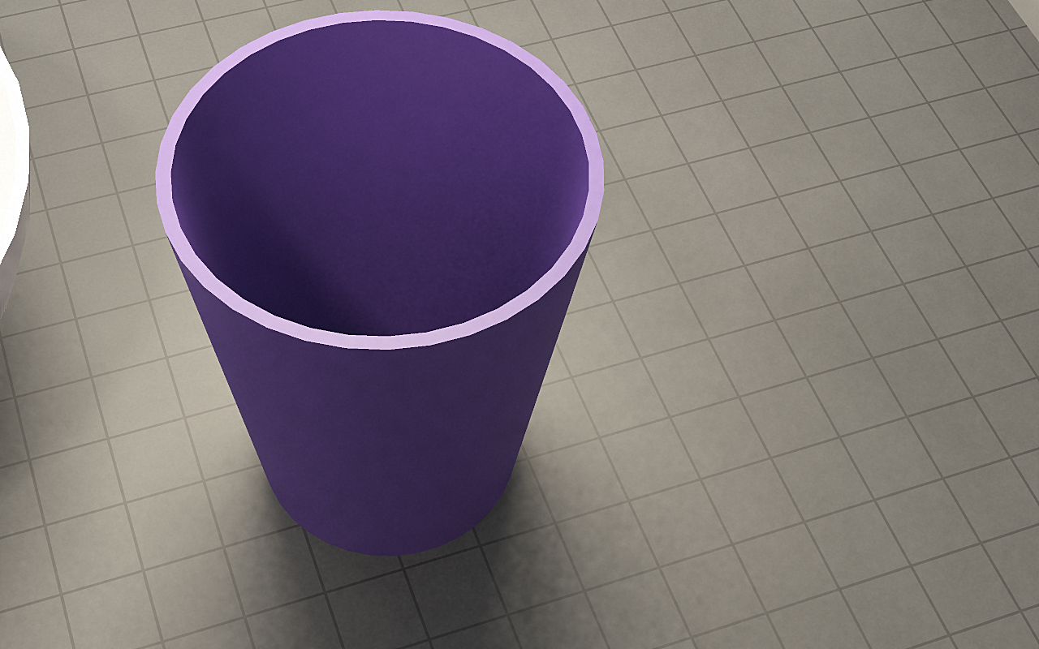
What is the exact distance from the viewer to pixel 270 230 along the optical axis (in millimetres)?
390

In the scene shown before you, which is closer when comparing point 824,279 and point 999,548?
point 999,548

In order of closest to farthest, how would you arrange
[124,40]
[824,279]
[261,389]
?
[261,389], [824,279], [124,40]

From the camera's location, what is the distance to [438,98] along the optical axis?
37.8cm

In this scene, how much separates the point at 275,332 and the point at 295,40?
7.6 centimetres

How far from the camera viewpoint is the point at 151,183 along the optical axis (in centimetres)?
47.0

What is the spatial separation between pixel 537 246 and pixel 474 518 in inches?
2.74

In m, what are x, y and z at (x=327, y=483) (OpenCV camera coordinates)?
(-0.042, 0.034, 0.373)

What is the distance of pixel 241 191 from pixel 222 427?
0.246 ft

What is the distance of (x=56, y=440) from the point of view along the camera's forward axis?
1.379ft

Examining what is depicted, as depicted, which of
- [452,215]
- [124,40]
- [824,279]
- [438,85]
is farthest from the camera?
[124,40]

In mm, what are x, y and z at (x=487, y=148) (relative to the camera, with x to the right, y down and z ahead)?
(-7, -39, 381)

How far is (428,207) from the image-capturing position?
402 millimetres

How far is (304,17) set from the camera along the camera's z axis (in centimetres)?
51.0

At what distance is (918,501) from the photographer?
42.1cm

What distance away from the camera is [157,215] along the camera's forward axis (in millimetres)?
463

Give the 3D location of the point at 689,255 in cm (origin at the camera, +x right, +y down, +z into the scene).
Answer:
(4.6, -1.9, 46.3)

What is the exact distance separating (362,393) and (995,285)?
20.7 centimetres

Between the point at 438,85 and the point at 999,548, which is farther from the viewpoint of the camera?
the point at 999,548

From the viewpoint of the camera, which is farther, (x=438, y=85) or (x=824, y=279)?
(x=824, y=279)

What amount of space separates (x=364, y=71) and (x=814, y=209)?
6.12 inches

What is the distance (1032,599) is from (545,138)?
0.162m

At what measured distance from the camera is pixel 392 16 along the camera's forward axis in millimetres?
365
